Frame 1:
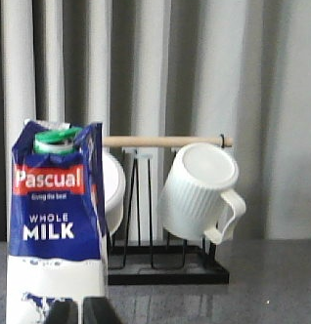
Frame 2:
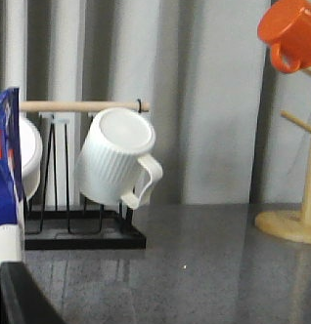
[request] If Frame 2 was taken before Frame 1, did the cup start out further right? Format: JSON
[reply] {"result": "no"}
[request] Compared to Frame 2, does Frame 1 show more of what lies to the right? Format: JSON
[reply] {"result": "no"}
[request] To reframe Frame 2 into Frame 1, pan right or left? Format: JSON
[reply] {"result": "left"}
